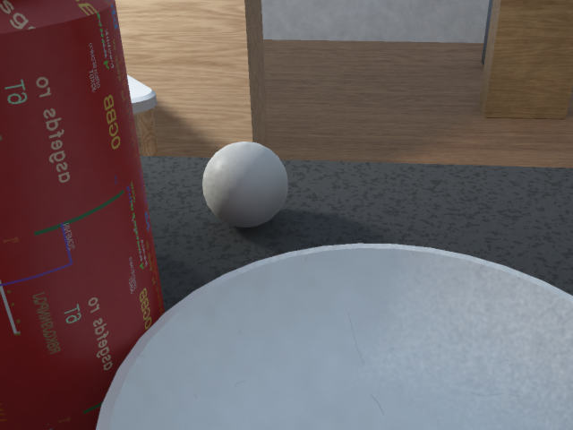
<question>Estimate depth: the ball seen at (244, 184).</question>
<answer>239 mm</answer>
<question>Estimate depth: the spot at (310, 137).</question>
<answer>2052 mm</answer>
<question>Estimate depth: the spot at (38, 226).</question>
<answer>124 mm</answer>
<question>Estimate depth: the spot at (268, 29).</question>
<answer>3429 mm</answer>
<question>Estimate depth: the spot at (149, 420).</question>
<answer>143 mm</answer>
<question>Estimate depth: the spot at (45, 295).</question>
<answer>131 mm</answer>
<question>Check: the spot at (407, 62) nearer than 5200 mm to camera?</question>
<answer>Yes</answer>
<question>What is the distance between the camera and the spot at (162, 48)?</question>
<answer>1276 mm</answer>
